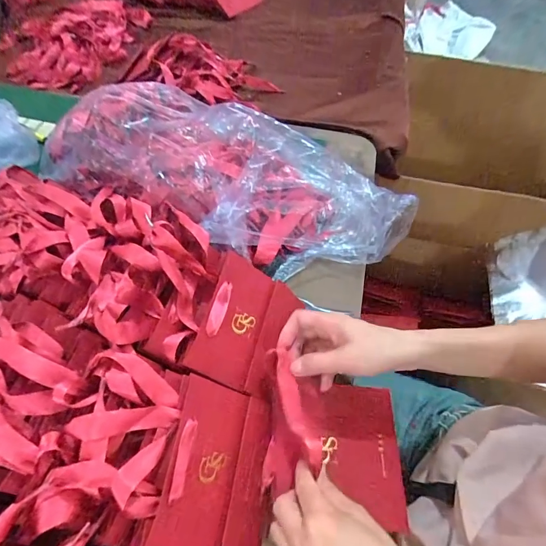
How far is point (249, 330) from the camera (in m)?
0.415
